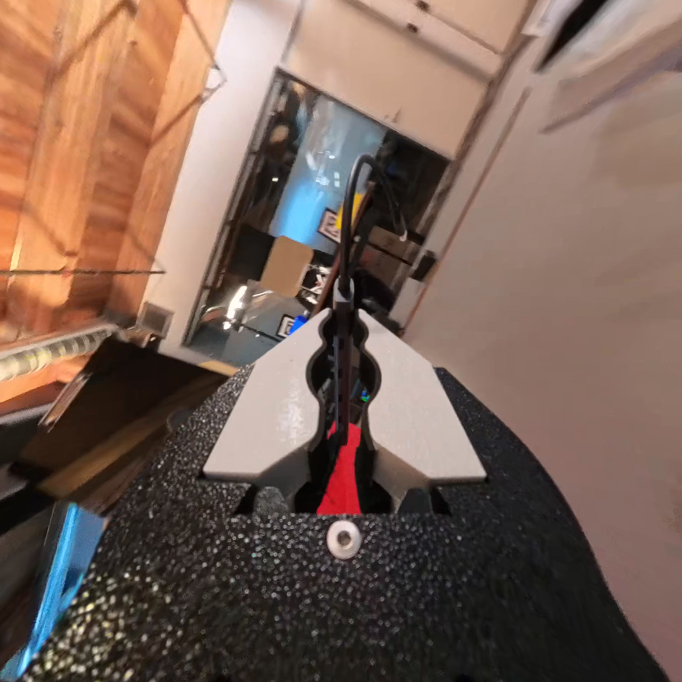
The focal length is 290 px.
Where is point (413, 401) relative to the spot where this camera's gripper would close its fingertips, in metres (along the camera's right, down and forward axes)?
(0.021, 0.033, -0.069)

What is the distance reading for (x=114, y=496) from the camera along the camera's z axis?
503 millimetres

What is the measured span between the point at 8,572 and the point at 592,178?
692.5 cm

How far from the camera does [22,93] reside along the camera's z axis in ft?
6.86

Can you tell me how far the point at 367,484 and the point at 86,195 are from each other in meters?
3.45

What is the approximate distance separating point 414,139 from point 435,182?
22.56 inches

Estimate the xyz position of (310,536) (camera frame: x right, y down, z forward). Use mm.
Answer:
(-5, 34, 50)

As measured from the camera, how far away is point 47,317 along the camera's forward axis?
263.4cm

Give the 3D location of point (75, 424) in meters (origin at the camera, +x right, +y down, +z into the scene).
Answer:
(-0.518, 0.163, 0.559)

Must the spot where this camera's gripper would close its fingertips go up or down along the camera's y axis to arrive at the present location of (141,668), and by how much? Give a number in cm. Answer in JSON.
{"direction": "down", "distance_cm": 5.8}

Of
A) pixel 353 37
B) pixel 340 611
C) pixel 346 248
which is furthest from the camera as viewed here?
pixel 353 37

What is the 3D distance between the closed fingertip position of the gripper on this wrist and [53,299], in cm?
360.3

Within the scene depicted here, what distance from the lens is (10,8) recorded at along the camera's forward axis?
1855 millimetres

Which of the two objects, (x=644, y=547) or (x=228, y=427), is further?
(x=644, y=547)

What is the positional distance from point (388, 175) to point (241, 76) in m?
2.08

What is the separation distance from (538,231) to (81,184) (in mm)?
3391

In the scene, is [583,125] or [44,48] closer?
[583,125]

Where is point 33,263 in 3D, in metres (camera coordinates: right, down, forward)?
(-2.704, -0.683, 2.517)

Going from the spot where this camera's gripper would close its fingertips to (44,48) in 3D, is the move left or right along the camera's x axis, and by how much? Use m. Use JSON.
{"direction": "left", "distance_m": 2.187}

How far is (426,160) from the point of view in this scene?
3.73m

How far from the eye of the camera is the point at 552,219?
0.29 meters

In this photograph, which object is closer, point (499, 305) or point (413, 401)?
point (413, 401)

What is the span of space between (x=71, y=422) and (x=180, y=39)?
14.924ft

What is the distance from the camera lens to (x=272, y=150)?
3659 mm

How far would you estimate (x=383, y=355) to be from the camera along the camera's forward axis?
101 millimetres

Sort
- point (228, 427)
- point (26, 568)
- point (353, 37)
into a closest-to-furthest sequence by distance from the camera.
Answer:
point (228, 427)
point (353, 37)
point (26, 568)

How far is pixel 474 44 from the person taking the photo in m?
3.36
